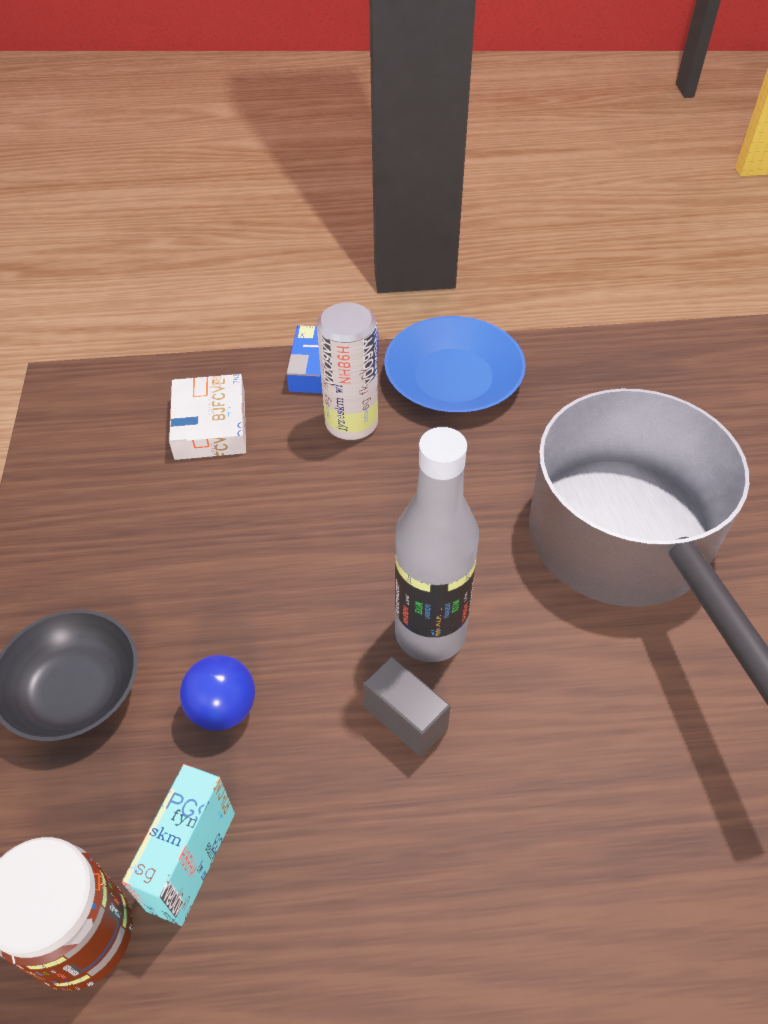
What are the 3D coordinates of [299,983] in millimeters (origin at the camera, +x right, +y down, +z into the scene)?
(-55, 309, 579)

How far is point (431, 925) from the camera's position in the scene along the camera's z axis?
600 mm

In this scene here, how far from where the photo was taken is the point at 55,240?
7.556ft

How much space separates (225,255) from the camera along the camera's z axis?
2.258 m

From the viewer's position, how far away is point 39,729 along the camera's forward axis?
67.5 cm

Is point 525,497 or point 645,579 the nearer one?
point 645,579

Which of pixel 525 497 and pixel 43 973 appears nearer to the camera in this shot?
pixel 43 973

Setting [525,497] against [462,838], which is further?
[525,497]

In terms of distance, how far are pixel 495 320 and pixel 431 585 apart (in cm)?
156.3

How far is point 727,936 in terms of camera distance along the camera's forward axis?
0.594 meters

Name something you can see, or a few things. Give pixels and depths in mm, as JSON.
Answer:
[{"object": "box", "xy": [207, 417], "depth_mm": 858}, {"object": "block", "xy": [406, 706], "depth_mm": 651}]

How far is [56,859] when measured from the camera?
0.528 meters

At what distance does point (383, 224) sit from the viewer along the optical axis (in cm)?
200.4

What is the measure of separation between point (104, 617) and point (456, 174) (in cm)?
150.8

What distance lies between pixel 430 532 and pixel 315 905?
26.9 cm

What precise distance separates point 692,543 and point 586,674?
0.135m

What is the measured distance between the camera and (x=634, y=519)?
0.807 meters

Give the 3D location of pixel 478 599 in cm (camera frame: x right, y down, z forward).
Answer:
(8.1, 7.5, 76.0)
